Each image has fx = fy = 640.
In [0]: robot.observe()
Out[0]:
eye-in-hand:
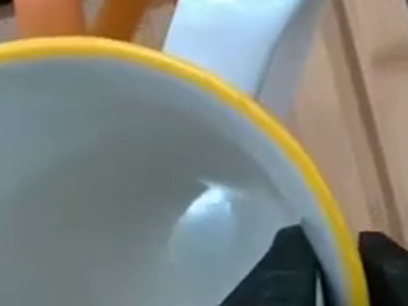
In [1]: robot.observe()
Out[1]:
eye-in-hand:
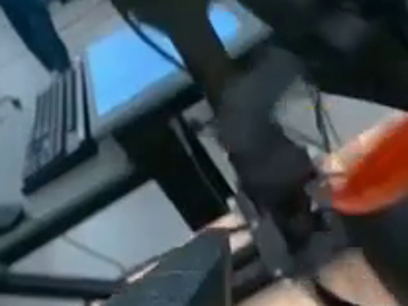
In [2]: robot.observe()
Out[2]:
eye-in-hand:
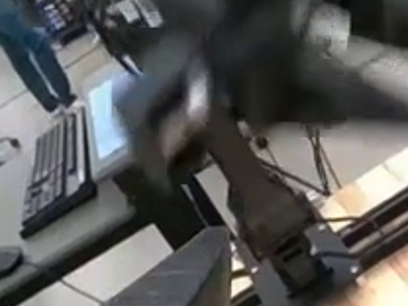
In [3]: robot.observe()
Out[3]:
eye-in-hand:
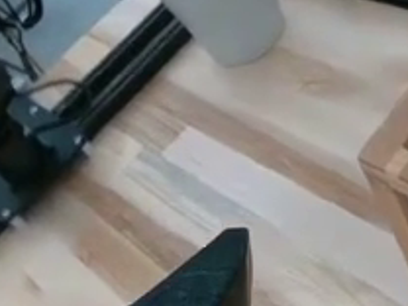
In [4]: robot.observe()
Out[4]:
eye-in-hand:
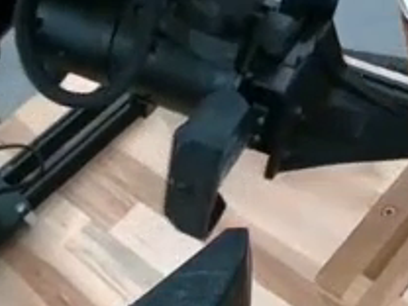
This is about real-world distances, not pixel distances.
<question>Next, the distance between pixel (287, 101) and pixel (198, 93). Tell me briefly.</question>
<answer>From pixel (287, 101) to pixel (198, 93) it is 0.043 metres.</answer>
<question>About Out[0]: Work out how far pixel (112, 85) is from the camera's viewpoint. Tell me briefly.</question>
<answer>The picture puts pixel (112, 85) at a depth of 0.105 metres.</answer>
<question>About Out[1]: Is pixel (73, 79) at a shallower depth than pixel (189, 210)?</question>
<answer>No.</answer>
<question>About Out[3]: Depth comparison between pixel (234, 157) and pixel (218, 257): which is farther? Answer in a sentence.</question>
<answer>Seen from the camera, of pixel (234, 157) and pixel (218, 257) the further one is pixel (234, 157).</answer>
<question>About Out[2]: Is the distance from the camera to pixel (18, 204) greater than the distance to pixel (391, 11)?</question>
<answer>Yes.</answer>
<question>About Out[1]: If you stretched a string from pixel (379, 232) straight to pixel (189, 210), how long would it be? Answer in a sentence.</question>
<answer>The actual distance between pixel (379, 232) and pixel (189, 210) is close to 0.920 metres.</answer>
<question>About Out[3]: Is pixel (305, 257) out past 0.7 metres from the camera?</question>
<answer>No.</answer>
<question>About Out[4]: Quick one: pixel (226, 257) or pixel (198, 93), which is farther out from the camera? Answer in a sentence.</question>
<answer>Out of pixel (198, 93) and pixel (226, 257), the one further from the camera is pixel (198, 93).</answer>
